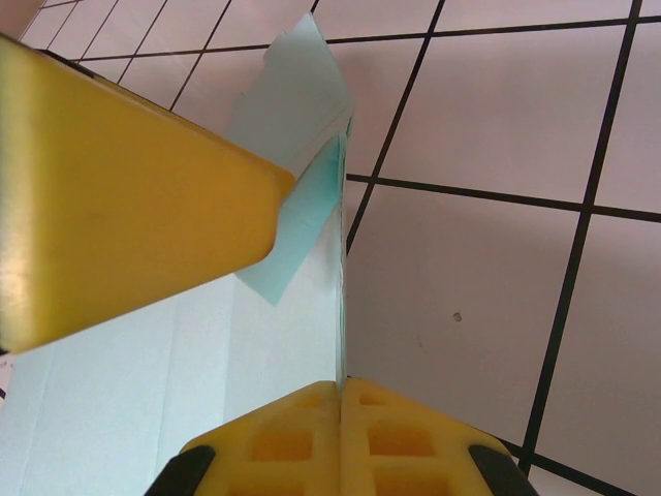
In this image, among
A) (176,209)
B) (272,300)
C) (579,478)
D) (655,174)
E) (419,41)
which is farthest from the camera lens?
(419,41)

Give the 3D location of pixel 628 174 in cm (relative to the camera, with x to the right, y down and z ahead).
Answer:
(12.2, -3.2, 16.6)

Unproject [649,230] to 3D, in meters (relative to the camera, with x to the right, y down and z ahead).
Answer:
(0.122, -0.008, 0.155)

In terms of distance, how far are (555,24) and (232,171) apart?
22.2 centimetres

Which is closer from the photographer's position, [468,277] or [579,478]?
[579,478]

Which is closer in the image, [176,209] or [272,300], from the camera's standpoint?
[176,209]

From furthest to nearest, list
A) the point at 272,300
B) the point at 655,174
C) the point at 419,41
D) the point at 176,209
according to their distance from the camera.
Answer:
the point at 419,41 → the point at 272,300 → the point at 655,174 → the point at 176,209

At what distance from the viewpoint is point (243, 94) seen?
0.292 metres

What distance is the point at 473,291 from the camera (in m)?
0.174

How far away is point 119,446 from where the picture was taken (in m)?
0.228

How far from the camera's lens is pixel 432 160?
0.207m

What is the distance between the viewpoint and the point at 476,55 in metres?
0.221

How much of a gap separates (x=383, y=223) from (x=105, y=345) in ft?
0.629

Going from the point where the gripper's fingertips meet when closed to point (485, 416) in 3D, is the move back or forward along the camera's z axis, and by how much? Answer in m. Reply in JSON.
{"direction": "forward", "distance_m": 0.062}

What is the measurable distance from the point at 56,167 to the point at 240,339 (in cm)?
18.0

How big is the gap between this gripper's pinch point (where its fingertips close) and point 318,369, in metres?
0.099

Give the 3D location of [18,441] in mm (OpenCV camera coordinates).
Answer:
(-200, 122, 260)

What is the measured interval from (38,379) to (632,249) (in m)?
0.346

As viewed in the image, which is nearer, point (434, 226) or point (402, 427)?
point (402, 427)

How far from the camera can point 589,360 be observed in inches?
5.81

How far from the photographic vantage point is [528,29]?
0.213 meters

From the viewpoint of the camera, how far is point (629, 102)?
176mm

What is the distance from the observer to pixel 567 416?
0.144m

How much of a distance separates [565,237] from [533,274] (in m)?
0.020

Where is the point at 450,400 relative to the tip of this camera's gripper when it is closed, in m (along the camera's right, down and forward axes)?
(0.046, 0.025, 0.069)

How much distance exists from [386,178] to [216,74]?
7.41 inches

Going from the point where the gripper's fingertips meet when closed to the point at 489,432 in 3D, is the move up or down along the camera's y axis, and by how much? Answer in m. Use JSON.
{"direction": "down", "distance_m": 0.033}
